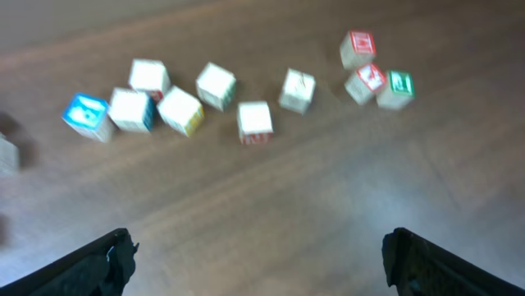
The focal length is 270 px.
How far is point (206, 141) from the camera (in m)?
0.287
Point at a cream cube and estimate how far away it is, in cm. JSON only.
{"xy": [216, 80], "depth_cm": 28.0}
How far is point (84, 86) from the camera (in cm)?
29.2
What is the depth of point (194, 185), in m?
0.268
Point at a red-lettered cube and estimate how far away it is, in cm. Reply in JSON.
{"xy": [254, 117], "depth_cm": 27.0}
